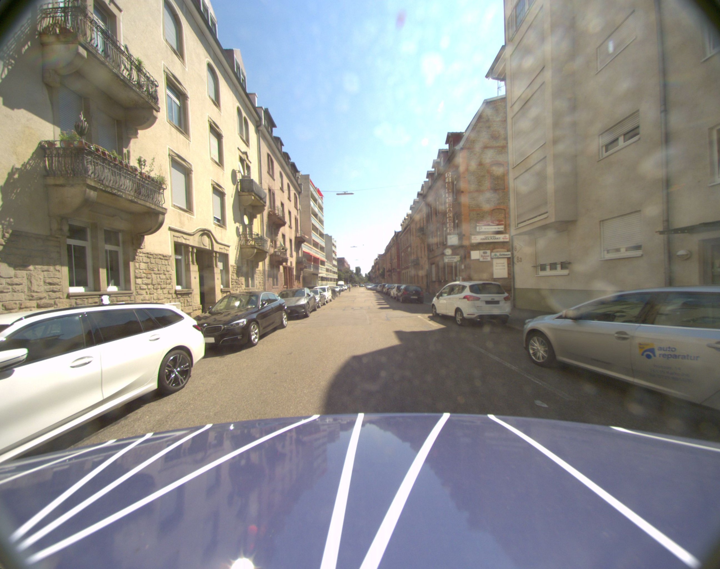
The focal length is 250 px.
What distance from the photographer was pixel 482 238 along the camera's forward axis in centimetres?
1954

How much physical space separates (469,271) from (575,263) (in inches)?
420

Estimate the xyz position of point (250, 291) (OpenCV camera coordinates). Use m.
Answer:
(-7.91, 0.31, 18.11)

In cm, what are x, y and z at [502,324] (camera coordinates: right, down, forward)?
(487, 128, 871)

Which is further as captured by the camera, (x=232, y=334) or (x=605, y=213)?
(x=605, y=213)

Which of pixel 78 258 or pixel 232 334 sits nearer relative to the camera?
pixel 232 334

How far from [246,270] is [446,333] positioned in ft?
48.7

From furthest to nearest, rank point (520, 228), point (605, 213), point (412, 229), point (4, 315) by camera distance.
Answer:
1. point (412, 229)
2. point (520, 228)
3. point (605, 213)
4. point (4, 315)

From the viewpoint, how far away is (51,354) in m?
3.65

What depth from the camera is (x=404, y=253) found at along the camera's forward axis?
5164 centimetres

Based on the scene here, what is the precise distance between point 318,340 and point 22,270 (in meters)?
6.97

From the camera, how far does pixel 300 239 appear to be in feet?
108

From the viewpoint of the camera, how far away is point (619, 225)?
300 inches

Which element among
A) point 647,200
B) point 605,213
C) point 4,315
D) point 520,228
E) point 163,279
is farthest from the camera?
point 520,228

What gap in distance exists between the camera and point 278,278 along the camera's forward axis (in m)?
24.8

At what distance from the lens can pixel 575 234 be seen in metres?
9.12

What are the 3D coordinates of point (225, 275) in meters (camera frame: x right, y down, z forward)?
(-8.07, -0.71, 15.06)

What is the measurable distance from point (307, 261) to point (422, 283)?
1641cm

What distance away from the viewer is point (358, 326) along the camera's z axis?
9.77m

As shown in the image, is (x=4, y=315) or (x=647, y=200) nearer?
(x=4, y=315)

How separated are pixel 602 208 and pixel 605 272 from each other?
203 cm

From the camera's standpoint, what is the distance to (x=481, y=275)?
19752 millimetres

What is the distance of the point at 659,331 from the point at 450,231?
18506mm
